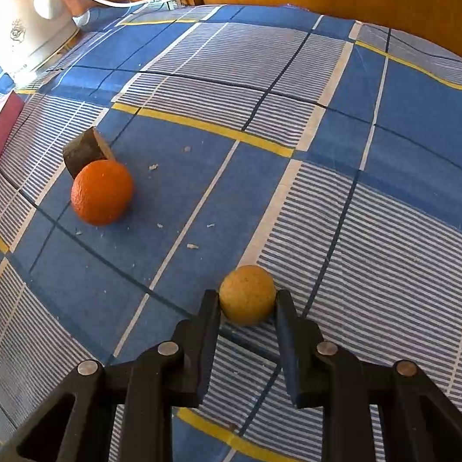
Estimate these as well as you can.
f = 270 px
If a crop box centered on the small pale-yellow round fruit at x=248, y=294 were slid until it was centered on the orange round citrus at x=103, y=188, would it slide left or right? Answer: left
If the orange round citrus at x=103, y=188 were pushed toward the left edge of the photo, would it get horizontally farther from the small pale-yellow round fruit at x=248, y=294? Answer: yes
